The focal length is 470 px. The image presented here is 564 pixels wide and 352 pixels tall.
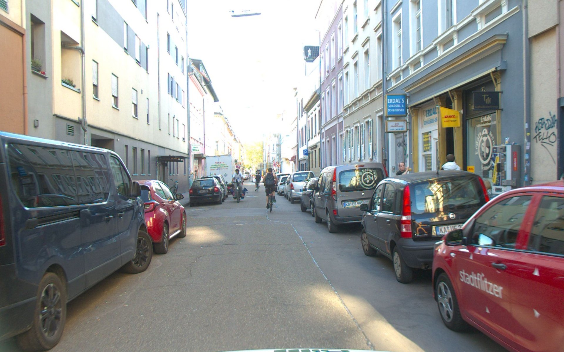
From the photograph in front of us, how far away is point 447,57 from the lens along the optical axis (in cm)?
1382

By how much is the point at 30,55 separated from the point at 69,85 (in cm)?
312

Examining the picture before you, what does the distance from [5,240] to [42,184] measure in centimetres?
89

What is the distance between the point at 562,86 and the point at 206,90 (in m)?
56.8

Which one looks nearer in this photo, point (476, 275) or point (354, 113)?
point (476, 275)

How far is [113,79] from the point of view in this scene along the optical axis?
68.5 ft

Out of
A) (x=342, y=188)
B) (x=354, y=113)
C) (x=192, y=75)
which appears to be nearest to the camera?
(x=342, y=188)

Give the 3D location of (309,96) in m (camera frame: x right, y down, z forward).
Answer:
(2.42, -7.86, 51.14)

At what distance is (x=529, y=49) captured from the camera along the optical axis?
953cm

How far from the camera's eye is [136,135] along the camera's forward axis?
24639 millimetres

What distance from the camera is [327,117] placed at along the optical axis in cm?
3766

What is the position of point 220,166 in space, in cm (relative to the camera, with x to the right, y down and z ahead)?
(-559, -56, 4015)

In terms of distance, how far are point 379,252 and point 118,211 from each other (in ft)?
16.2

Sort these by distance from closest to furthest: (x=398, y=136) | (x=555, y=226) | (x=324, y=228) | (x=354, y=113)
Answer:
(x=555, y=226), (x=324, y=228), (x=398, y=136), (x=354, y=113)

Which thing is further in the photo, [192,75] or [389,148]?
[192,75]

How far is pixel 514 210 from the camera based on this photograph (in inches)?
153

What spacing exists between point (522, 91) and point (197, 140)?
43.4 m

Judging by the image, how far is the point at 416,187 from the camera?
6.95 meters

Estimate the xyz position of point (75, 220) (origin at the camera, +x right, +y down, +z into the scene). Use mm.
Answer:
(-2227, 472, 5000)

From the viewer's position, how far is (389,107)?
1704 cm

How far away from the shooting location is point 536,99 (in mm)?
9482

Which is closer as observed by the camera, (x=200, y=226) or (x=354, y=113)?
(x=200, y=226)

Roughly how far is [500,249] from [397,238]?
329 centimetres
